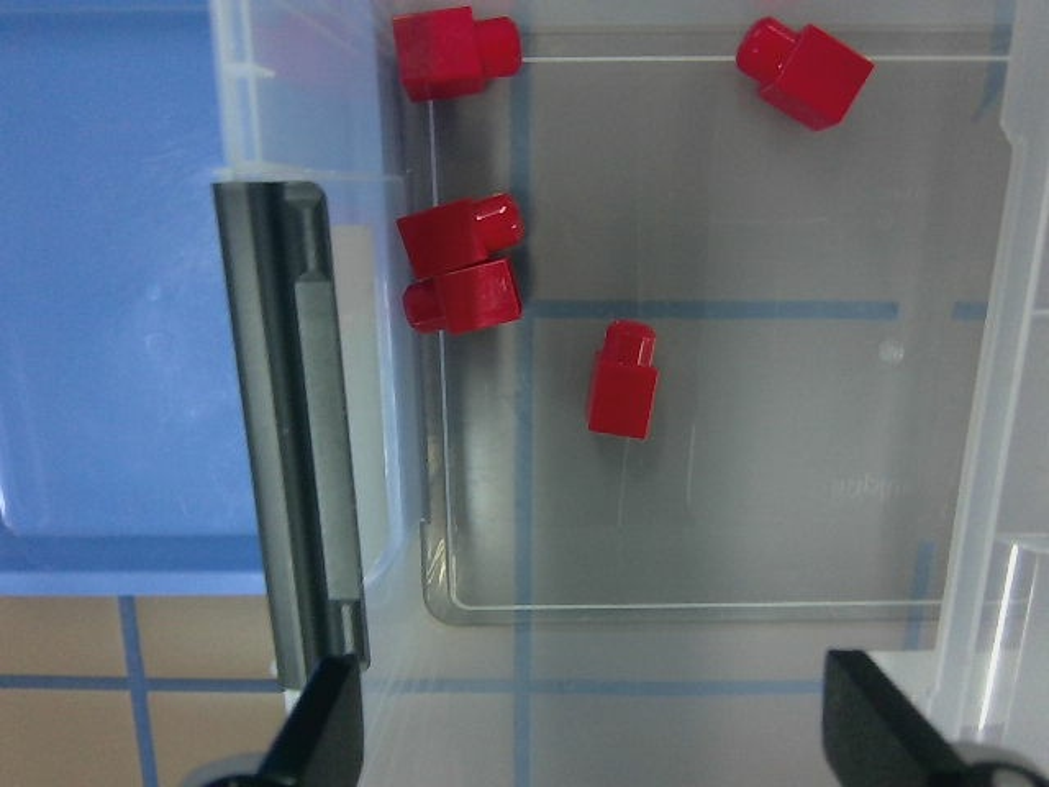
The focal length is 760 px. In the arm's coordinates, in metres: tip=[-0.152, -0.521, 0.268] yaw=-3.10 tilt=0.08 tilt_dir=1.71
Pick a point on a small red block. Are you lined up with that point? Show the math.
Small red block: pixel (449, 53)
Spot straight below the gripper: (550, 404)
Error right in the picture ≈ -0.045 m
Error up in the picture ≈ 0.176 m
Picture right, in the arm's axes = (cos(yaw), sin(yaw)) = (cos(-3.10), sin(-3.10)) = (-0.999, -0.042)
Picture up, in the arm's axes = (-sin(yaw), cos(yaw)) = (0.042, -0.999)
Move = error right × picture right + error up × picture up = -0.045 × (-0.999, -0.042) + 0.176 × (0.042, -0.999) = (0.052, -0.174) m
Goal = tip + move = (-0.152, -0.521) + (0.052, -0.174) = (-0.100, -0.695) m
Distance to move = √(0.052² + (-0.174)²) = 0.182 m
Lined up (within 0.02 m)? 0.182 ≥ 0.02, so no
